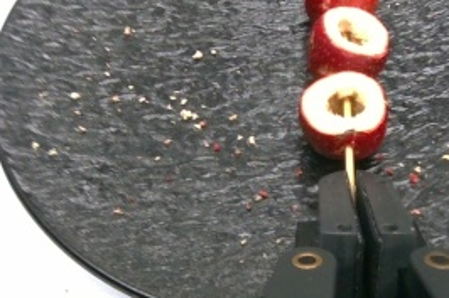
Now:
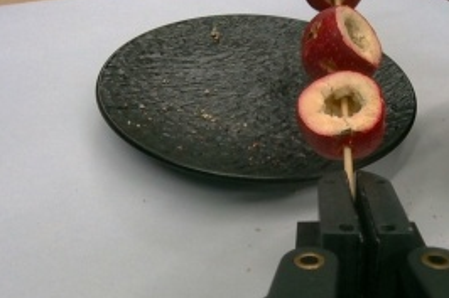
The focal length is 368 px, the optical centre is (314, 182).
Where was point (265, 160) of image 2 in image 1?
[271, 247]
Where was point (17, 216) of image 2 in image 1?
out of view
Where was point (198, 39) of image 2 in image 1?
out of view
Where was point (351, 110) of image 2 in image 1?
moved
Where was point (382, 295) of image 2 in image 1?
on the gripper
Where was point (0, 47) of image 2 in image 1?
out of view
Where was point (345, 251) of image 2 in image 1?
on the gripper
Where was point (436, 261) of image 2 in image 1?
on the gripper
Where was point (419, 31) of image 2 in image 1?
out of view
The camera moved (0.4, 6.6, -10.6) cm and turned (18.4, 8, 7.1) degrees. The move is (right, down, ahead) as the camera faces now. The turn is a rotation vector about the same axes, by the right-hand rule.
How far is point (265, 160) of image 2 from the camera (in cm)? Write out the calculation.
Same point in image 1: (271, 247)
Lens distortion: small
With the camera's turn undone = (271, 247) rotated by (-18.4, -8, -7.1) degrees = (226, 394)
Parallax in y = 394 - 160 = 234 px
Pixels from centre = 394 - 182 = 212 px
Depth = (focal length × move down - pixels from centre × move ahead) / parallax = (368 × 6.6 - 212 × (-10.6)) / 234 = (2428.8 - (-2247.2)) / 234 = 4676 / 234 = 20.0 cm
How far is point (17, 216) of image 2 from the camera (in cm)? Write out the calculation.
Same point in image 1: out of view, so can't triangulate
Depth by eye ≈ 17.4 cm
